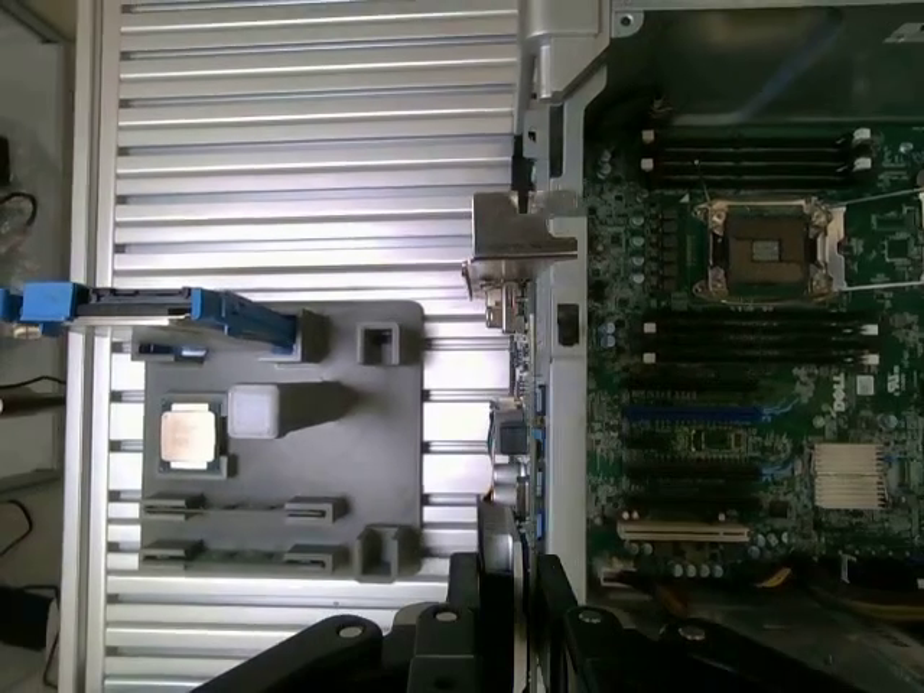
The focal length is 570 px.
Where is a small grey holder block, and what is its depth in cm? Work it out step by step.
Location: (386, 552)
Edge pixels: (386, 526), (386, 581)
Apparent span = 581 − 526 = 55 px
Real span ≈ 3.8 cm
Distance from the camera = focal length × real span ÷ apparent span = 570 × 3.8 ÷ 55 = 39.4 cm
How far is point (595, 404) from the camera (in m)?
0.41
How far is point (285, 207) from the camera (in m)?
0.45
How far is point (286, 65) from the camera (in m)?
0.46
